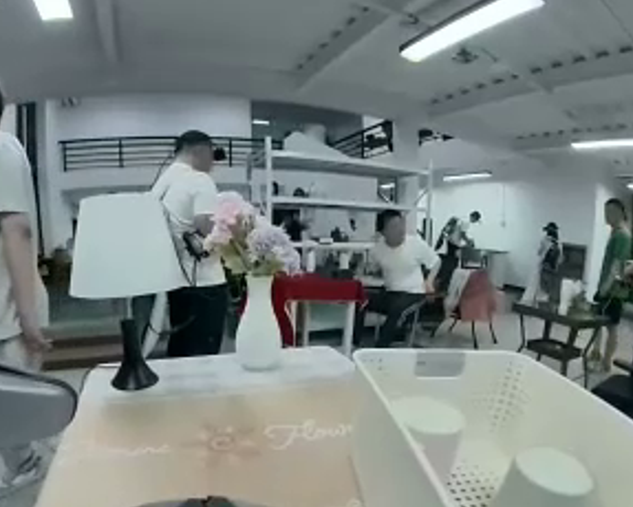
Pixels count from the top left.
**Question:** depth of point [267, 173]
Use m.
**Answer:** The camera is 3.062m from point [267, 173].

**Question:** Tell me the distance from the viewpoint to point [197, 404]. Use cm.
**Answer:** I'd say 49.8cm.

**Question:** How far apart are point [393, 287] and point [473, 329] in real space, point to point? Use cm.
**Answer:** Estimated: 131.5cm.

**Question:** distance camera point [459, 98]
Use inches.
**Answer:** The camera is 159.1in from point [459, 98].

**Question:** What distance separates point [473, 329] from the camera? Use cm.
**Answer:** It's roughly 361.5cm from the lens.

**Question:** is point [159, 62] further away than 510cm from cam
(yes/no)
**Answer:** no

